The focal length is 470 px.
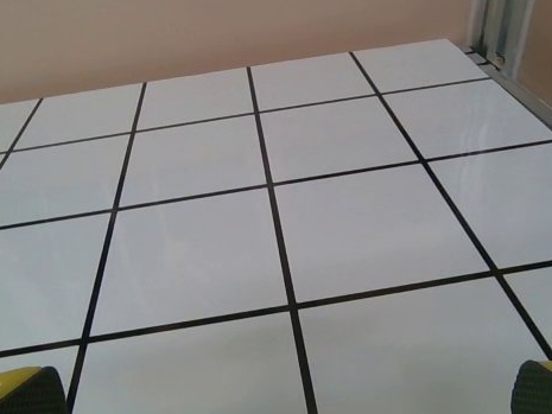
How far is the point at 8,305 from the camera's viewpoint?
243 mm

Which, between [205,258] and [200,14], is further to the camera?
[200,14]

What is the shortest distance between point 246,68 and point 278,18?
0.183 ft

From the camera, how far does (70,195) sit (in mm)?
317

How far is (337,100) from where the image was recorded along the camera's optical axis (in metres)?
0.384

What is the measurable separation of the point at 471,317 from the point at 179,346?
0.133 m

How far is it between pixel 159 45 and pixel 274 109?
15.2 centimetres

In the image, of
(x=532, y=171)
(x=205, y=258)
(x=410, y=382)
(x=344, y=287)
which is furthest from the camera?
(x=532, y=171)

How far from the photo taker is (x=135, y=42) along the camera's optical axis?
44.8cm

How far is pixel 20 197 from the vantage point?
32.0cm

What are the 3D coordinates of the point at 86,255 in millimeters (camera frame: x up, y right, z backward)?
(-28, -108, -267)

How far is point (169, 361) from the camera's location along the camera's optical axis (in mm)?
207

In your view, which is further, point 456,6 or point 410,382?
point 456,6

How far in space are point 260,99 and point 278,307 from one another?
22.5cm

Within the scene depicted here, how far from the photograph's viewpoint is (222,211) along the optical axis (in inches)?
11.28

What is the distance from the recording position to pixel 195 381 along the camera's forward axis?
0.197 metres

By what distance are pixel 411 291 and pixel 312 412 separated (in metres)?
0.077

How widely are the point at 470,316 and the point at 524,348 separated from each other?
0.081 feet

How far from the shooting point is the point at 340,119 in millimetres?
359

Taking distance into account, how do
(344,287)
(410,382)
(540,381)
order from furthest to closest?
(344,287) > (410,382) > (540,381)

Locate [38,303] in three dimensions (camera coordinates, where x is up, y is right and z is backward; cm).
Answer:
(-5.0, -12.4, -24.3)

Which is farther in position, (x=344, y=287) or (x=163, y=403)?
(x=344, y=287)

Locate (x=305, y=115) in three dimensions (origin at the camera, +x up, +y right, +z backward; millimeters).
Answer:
(72, 23, -370)
